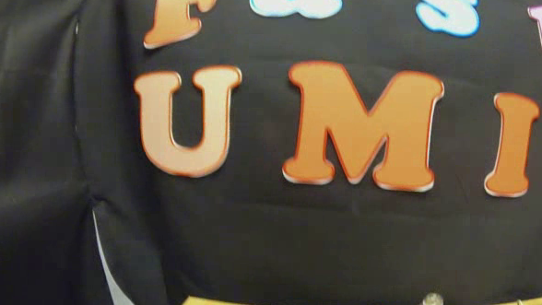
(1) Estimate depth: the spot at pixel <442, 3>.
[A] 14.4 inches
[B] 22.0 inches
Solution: [B] 22.0 inches
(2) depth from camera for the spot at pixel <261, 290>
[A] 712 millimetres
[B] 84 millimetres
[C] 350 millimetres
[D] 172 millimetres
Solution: [A] 712 millimetres
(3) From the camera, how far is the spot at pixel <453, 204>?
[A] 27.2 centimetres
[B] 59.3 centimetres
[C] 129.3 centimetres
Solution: [B] 59.3 centimetres
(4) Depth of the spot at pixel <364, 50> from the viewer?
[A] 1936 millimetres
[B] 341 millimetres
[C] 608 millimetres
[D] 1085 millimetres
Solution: [C] 608 millimetres
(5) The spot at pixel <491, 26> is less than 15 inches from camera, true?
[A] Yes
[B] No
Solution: [B] No
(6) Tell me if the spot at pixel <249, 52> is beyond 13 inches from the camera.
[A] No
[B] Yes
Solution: [B] Yes
